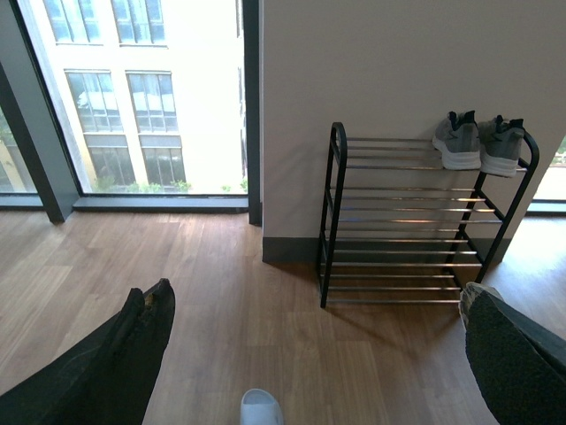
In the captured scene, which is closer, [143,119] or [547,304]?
[547,304]

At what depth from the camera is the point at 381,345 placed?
932 millimetres

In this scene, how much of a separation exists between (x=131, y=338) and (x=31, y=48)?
1628 millimetres

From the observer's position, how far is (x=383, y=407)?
2.636 ft

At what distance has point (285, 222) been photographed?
1125mm

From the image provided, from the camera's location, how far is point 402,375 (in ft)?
2.84

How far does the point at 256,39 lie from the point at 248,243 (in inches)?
26.84

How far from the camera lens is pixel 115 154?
1.55m

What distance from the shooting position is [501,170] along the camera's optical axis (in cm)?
79.0

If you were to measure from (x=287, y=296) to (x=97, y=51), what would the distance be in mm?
1140

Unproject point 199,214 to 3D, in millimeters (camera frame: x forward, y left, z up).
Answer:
(1502, 354, 10)

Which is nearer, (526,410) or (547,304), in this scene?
(526,410)

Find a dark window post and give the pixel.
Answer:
(253,106)

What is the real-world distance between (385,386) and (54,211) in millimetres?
1459

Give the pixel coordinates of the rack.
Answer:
(416, 222)

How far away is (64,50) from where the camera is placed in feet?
4.32

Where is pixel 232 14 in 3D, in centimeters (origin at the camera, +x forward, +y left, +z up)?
(123.2, 17.8, 71.2)

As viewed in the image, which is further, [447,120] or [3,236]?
[3,236]

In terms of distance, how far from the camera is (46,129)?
141.2 cm
